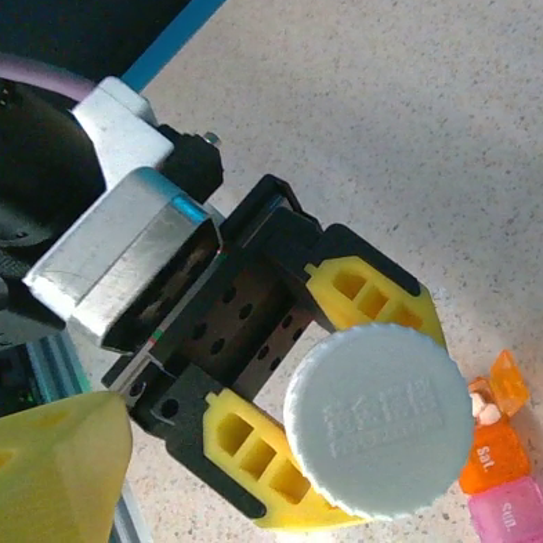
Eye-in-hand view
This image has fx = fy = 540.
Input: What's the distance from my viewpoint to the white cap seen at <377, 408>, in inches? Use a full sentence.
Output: Relative to the camera, the white cap seen at <377, 408> sits at a depth of 4.6 in.
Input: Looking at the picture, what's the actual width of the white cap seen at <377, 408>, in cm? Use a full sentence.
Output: The white cap seen at <377, 408> has a width of 4.0 cm.
